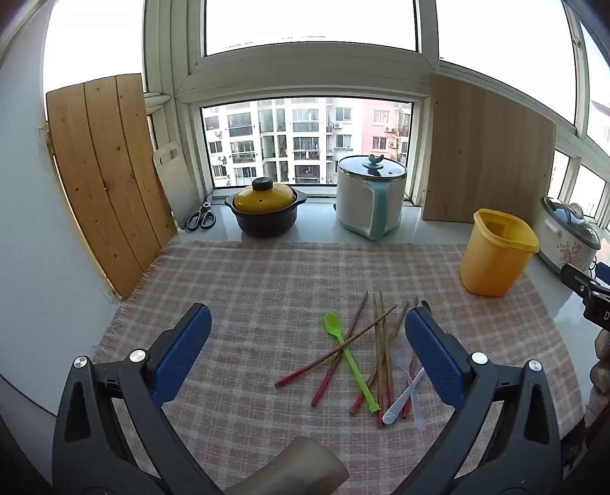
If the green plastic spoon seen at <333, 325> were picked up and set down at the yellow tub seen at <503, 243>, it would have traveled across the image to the right.
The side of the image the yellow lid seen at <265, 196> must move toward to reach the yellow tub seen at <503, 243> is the right.
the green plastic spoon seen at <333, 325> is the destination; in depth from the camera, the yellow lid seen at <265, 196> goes closer
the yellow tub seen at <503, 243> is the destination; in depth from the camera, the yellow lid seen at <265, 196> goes closer
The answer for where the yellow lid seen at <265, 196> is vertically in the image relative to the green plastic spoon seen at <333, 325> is up.
